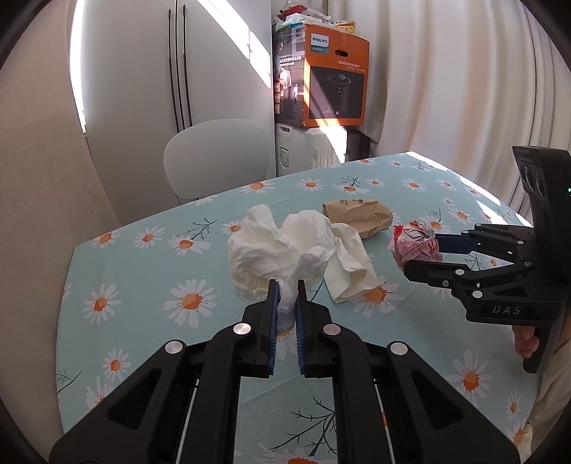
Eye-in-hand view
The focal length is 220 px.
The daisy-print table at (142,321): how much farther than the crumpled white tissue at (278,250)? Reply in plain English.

How much farther the daisy-print table at (142,321) is than the crumpled white tissue at (278,250) from the camera: 61 millimetres.

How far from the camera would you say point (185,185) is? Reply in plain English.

The distance from the camera to point (185,185) is 689 millimetres.

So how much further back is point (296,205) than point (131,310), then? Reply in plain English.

Along the optical axis, point (296,205) is offset behind point (131,310) by 166 millimetres.

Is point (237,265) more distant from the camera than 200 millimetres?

Nope.

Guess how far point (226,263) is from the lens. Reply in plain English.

The picture puts point (226,263) at a depth of 257 millimetres.

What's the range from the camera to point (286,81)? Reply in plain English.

The z-distance from the camera to point (286,81) is 915 millimetres.

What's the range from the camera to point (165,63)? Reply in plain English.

The depth of point (165,63) is 657 millimetres.

